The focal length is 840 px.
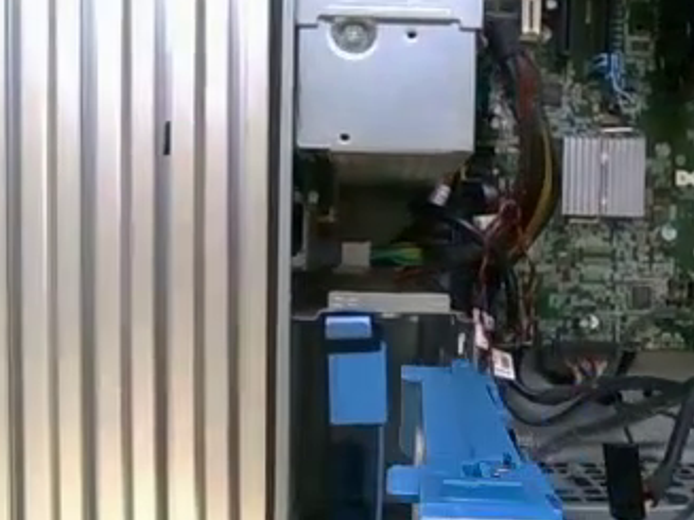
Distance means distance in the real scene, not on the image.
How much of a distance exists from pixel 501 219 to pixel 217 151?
169 mm

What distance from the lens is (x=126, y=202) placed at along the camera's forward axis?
47.4cm

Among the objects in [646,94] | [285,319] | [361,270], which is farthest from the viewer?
[646,94]

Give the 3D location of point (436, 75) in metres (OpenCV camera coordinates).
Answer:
(0.032, -0.066, 0.302)

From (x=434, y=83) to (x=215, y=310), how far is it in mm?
217

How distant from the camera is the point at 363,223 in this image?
387mm

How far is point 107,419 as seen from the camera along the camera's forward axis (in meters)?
0.47

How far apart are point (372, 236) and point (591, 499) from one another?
160mm

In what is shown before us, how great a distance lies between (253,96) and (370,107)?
0.18m

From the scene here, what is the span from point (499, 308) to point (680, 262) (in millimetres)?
114

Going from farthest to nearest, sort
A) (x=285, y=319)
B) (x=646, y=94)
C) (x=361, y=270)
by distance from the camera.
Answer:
(x=646, y=94)
(x=361, y=270)
(x=285, y=319)

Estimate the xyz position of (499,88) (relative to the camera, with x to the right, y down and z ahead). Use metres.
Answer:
(0.073, -0.081, 0.399)

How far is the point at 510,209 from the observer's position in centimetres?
39.2

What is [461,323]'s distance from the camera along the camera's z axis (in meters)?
0.31

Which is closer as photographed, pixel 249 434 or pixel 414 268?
pixel 414 268

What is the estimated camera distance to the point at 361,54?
0.992ft

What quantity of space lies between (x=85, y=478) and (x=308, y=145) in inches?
10.41

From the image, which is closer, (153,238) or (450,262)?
(450,262)

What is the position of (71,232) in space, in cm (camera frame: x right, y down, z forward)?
(-15.1, -1.5, 47.3)

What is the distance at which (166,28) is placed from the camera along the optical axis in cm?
47.5

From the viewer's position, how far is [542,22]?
447 millimetres

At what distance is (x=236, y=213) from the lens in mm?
472

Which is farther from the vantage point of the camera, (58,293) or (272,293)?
(58,293)
